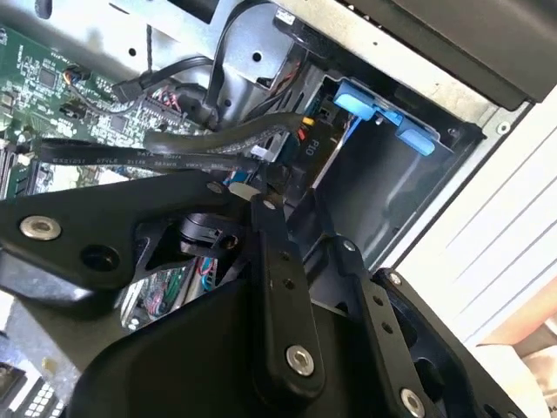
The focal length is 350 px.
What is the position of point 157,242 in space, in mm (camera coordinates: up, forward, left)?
(-9, 91, 32)

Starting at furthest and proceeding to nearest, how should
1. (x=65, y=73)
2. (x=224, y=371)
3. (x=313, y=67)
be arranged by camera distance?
1. (x=65, y=73)
2. (x=313, y=67)
3. (x=224, y=371)

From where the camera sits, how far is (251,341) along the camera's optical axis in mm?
71

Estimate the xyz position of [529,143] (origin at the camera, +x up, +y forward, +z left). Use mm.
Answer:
(59, 308, -228)

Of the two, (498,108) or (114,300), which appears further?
(498,108)

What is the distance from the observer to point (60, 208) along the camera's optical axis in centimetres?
7.3

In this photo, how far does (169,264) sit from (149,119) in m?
0.214

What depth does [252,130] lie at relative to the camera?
0.140 meters

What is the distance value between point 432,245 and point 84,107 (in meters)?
0.349

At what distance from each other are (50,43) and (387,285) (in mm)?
300

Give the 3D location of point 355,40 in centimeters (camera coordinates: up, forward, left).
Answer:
(5.8, 11.8, -2.7)

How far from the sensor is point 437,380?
0.087m

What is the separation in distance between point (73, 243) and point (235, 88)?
0.235 m

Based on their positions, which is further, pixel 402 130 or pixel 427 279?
pixel 427 279

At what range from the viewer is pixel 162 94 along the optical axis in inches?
10.40

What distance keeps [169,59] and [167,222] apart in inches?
8.62

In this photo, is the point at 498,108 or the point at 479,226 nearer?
the point at 498,108

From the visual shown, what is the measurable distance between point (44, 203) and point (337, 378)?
0.234 ft

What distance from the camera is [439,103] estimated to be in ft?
0.422

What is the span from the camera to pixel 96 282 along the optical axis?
62 mm

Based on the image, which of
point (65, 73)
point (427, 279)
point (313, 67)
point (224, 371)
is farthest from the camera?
point (427, 279)

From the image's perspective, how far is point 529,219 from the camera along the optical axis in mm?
344

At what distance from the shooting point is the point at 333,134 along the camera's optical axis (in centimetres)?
15.0
